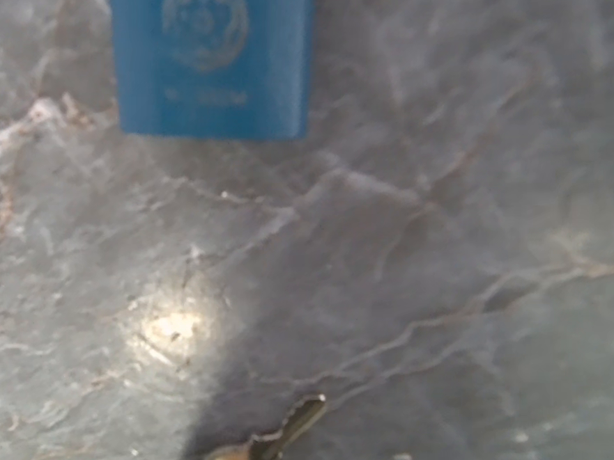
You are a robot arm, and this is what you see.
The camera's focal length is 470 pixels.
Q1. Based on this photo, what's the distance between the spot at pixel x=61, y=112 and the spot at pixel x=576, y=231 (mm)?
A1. 76

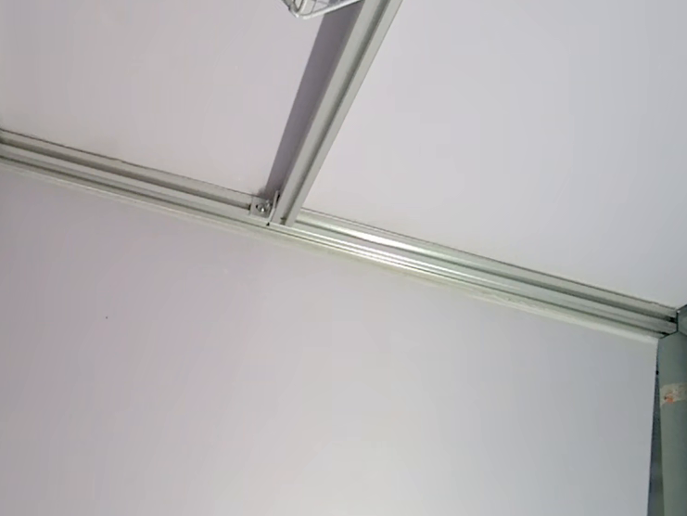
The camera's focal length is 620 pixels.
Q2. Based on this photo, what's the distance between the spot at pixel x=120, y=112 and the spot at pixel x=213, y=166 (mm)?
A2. 140

